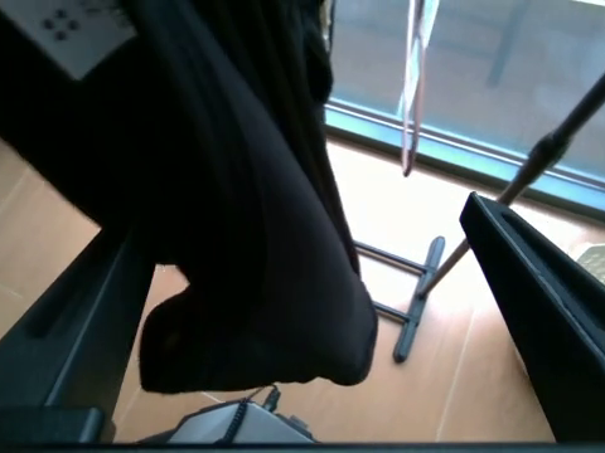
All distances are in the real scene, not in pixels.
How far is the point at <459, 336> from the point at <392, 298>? 21.0cm
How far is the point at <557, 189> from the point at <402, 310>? 62.3cm
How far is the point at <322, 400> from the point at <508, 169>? 92.2cm
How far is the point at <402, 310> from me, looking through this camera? 120.1cm
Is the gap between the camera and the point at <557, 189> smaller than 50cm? no
